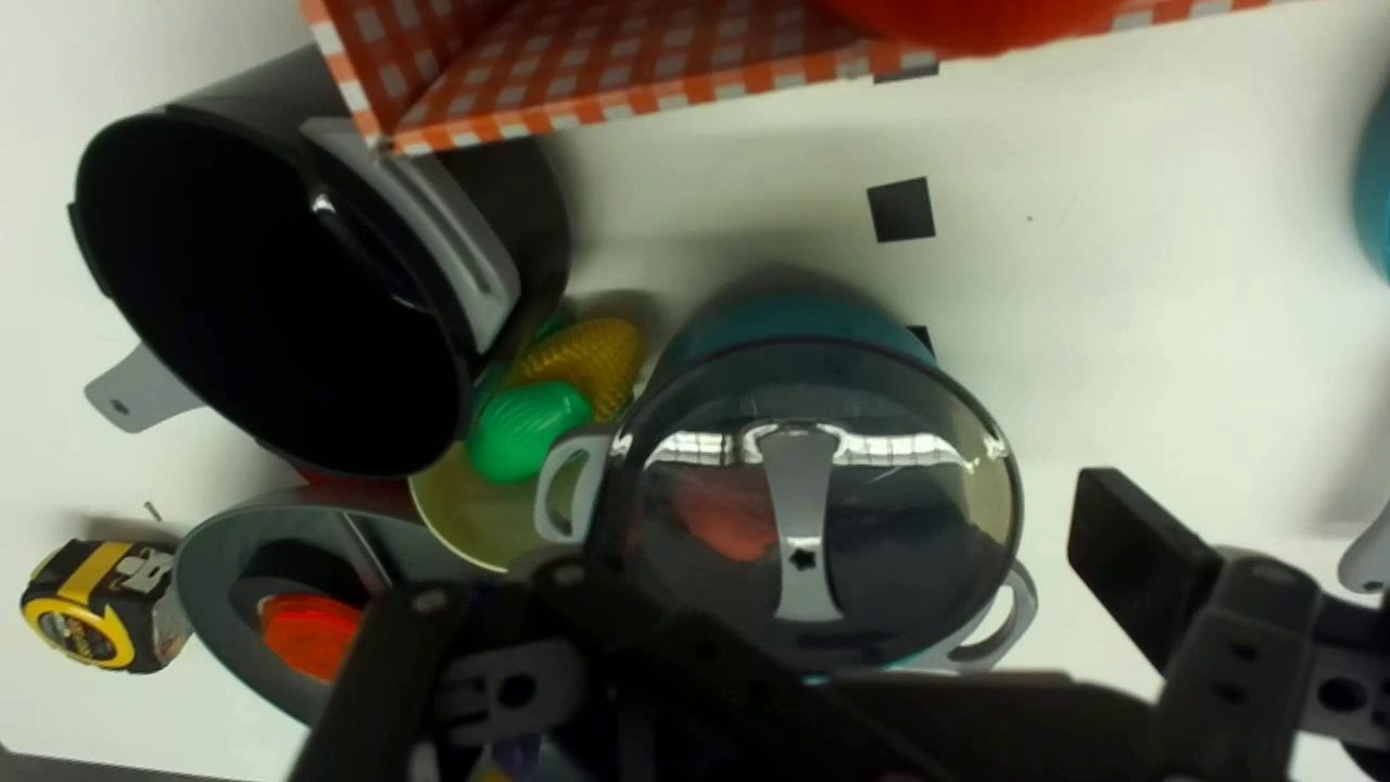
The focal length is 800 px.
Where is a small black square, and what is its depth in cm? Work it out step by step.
Position in the image: (899, 199)
Edges: (872, 216), (930, 206)
Span in pixels = √((930 − 872)² + (216 − 206)²) = 59 px
Real span ≈ 1.8 cm
Distance from the camera = focal length × real span / span in pixels = 800 × 1.8 / 59 = 24.4 cm
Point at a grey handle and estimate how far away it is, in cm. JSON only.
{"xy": [586, 441], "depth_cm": 22.6}
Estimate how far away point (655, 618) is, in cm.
10.0
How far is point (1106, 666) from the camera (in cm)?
36.4
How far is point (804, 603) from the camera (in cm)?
22.5
